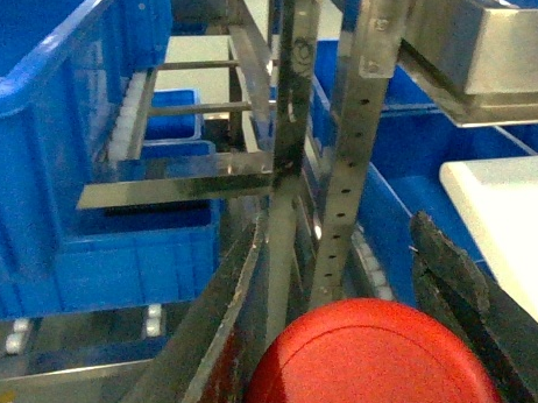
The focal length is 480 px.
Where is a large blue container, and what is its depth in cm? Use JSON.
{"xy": [7, 114], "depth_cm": 31.0}
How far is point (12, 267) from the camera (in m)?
0.370
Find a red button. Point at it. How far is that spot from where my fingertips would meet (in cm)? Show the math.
Where the fingertips would meet: pixel (336, 244), depth ≈ 10.0 cm
Red button: pixel (373, 359), depth ≈ 6.7 cm
Ahead = object depth - fingertip depth = 6.7 - 10.0 = -3.3 cm
Right of the fingertips ≈ 0.2 cm
Down from the fingertips ≈ 0.9 cm
Straight-line distance = √(ahead² + right² + down²) = √((-3.3)² + 0.2² + 0.9²) = 3.4 cm
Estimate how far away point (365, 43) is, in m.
0.450
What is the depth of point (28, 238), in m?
0.364
